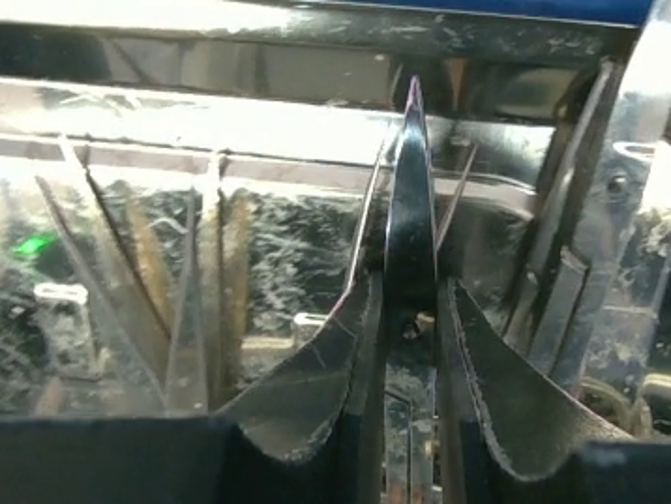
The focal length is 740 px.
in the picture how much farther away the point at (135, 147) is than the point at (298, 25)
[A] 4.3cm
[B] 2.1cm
B
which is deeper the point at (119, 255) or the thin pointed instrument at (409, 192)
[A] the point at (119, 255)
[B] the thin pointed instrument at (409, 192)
A
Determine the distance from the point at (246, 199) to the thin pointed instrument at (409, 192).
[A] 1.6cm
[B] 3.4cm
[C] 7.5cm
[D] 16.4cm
B
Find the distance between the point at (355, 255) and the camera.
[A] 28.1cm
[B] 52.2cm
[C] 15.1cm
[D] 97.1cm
C
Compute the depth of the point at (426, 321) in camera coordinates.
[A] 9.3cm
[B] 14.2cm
B
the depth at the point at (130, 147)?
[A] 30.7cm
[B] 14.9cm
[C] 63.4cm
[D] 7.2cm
B
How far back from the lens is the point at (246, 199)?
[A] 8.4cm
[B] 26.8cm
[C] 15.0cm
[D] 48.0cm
C
